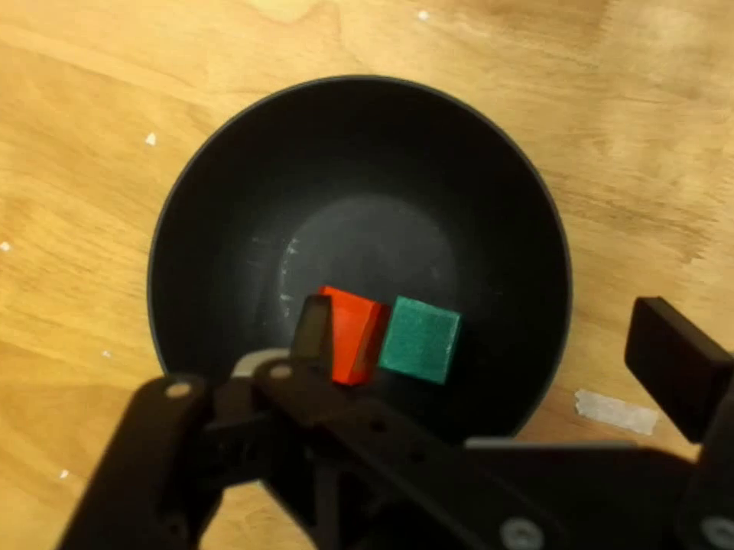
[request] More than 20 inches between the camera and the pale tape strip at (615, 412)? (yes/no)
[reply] No
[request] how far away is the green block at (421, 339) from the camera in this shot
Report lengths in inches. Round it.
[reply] Roughly 10 inches
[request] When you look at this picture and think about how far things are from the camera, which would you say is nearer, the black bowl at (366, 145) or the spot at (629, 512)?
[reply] The spot at (629, 512)
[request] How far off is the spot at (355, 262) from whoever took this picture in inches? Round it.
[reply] Roughly 11 inches
